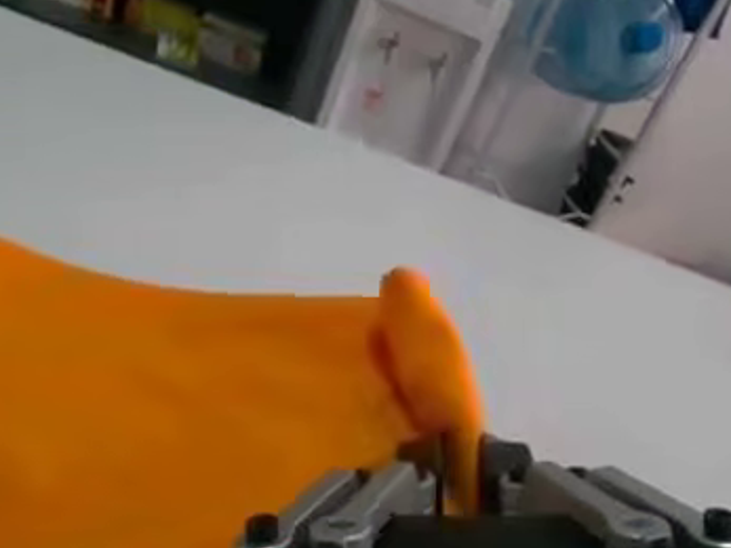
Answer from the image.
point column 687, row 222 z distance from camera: 2.07 metres.
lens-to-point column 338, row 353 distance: 0.27 metres.
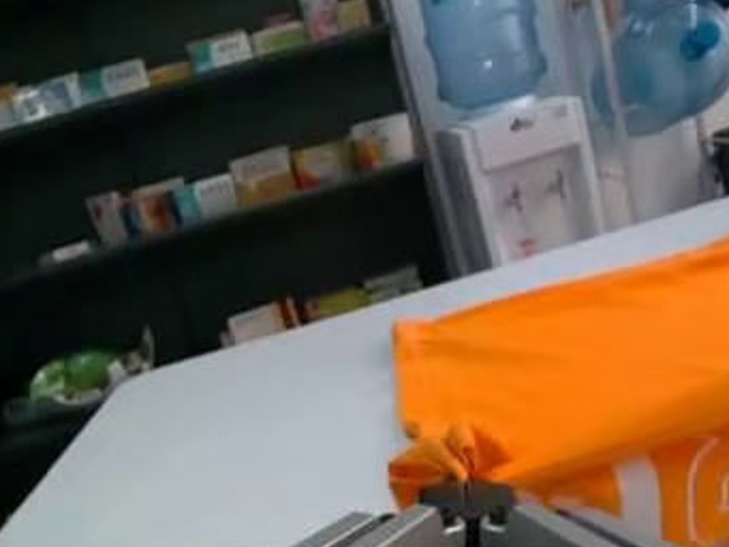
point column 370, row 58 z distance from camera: 1.85 metres.
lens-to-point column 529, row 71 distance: 1.63 metres.
